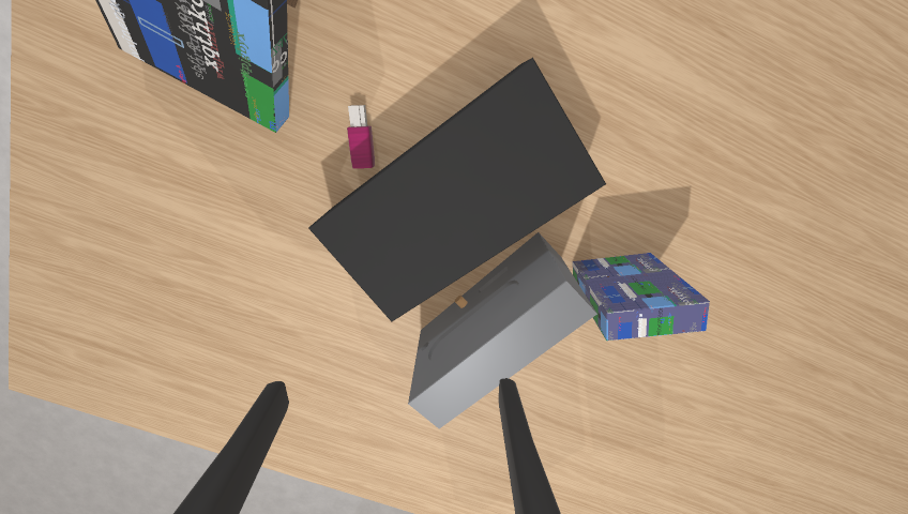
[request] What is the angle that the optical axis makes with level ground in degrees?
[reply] 68°.
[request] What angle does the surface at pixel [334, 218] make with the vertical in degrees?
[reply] 89°.
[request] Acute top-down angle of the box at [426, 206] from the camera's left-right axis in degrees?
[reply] 36°.
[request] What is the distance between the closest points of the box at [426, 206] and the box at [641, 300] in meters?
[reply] 0.065 m.
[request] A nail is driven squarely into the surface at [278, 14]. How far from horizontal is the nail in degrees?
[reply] 0°.
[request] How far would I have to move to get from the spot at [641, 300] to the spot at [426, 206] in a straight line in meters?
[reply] 0.163 m.
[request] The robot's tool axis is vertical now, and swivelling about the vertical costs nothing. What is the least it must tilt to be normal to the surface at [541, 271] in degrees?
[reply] 90°.
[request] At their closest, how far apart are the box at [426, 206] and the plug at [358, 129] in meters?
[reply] 0.006 m.
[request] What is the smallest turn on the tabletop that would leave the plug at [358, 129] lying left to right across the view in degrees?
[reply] 88°.
